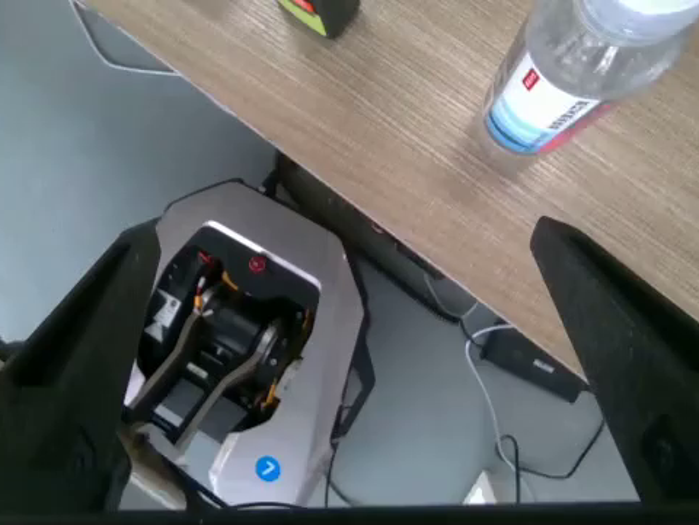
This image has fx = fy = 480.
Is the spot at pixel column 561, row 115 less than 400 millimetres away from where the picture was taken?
yes

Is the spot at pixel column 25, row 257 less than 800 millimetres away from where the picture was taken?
no

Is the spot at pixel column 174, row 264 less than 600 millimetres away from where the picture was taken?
no

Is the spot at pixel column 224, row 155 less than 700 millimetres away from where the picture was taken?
no

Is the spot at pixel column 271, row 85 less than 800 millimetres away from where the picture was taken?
yes

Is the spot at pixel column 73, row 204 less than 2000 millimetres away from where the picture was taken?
yes

